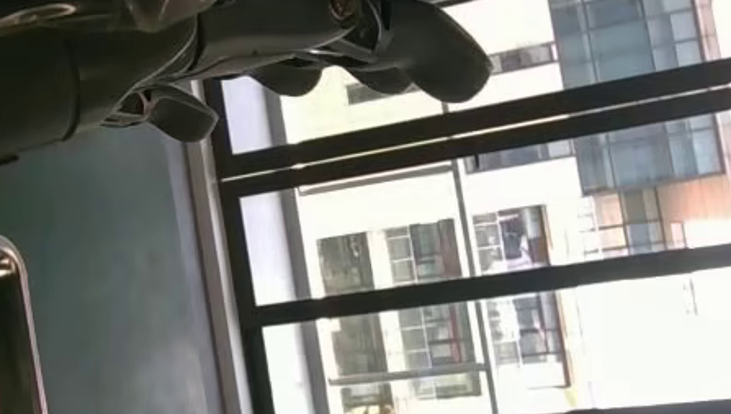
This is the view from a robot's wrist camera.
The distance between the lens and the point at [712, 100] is 238 cm.
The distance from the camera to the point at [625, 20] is 250 cm.
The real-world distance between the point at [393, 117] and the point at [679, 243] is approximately 104 cm.
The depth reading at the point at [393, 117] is 272 cm.
